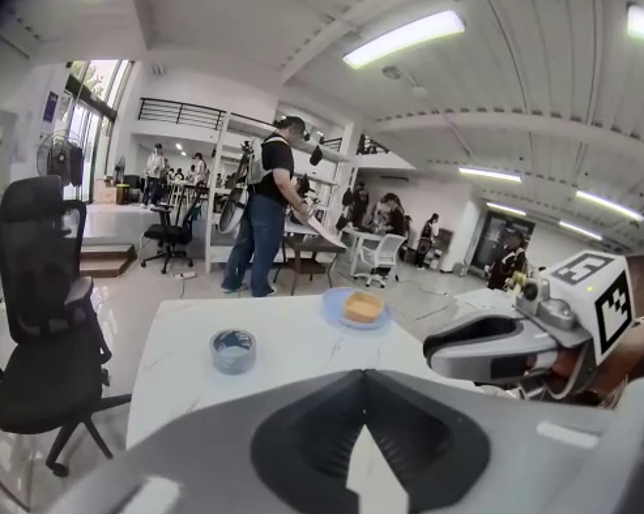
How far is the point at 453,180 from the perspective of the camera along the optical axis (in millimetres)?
4620

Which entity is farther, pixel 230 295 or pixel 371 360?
pixel 230 295

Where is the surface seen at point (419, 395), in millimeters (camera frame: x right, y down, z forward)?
(39, 58, 63)

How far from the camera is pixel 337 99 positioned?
2959 millimetres

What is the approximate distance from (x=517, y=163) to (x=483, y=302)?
368.9cm

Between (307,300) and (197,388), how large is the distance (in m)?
0.442

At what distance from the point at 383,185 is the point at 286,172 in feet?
17.480

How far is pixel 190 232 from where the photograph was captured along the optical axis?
7.671ft

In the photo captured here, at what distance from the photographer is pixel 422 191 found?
531.9cm

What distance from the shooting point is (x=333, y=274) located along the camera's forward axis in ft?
10.505

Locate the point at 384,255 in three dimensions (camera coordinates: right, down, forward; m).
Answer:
(0.954, -0.039, 2.913)

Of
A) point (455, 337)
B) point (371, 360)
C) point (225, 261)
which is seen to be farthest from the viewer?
point (225, 261)

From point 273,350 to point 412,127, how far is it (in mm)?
3807

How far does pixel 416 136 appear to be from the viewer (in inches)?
134.07

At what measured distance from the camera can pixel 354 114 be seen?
3177 millimetres

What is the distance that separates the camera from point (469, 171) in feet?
9.931

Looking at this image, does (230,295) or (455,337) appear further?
(230,295)

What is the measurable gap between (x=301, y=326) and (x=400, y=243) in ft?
9.120

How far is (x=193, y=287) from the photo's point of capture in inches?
77.67

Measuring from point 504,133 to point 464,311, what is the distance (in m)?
3.102

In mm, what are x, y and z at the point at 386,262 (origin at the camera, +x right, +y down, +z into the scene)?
(967, 81, 2883)

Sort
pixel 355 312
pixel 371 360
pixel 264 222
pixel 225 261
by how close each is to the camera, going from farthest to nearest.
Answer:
1. pixel 225 261
2. pixel 264 222
3. pixel 355 312
4. pixel 371 360

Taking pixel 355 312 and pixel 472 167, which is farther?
pixel 472 167
